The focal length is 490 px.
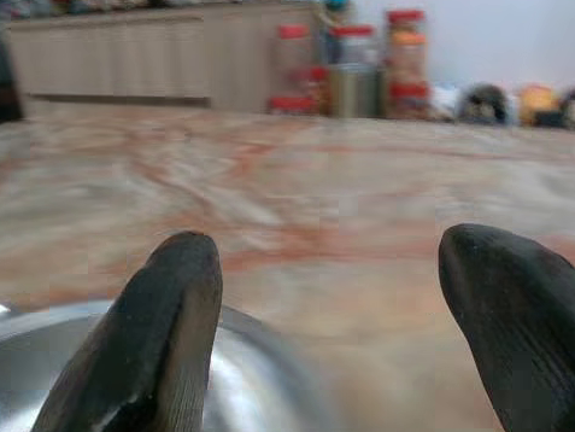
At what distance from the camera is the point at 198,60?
938 millimetres

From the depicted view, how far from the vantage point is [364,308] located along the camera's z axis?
28.6 centimetres

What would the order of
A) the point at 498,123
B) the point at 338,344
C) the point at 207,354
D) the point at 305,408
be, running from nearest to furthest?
the point at 207,354
the point at 305,408
the point at 338,344
the point at 498,123

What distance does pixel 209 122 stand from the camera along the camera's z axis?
0.757m

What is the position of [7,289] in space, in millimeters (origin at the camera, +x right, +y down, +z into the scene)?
(-188, 49, 323)

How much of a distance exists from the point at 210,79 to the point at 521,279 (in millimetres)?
932

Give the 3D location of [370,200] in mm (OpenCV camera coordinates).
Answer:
(73, -13, 434)

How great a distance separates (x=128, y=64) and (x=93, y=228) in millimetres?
717

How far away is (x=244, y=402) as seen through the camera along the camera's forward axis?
18.0 centimetres

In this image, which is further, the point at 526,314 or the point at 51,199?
the point at 51,199

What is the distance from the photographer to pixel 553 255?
7.9cm

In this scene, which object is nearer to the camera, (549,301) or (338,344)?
(549,301)

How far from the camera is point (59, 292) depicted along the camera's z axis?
31.5 cm

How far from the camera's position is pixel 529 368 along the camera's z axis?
0.071 m

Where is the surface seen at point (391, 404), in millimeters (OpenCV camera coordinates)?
(46, 84, 216)

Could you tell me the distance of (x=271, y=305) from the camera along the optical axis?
0.291 metres

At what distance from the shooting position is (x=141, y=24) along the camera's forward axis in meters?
0.961

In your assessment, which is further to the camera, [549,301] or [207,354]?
[207,354]

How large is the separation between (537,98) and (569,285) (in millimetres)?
1278

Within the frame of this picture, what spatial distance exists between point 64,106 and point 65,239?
88.4 cm

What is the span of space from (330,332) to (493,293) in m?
0.192

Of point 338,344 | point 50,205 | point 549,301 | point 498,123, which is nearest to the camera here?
point 549,301

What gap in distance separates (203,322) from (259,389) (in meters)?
0.109
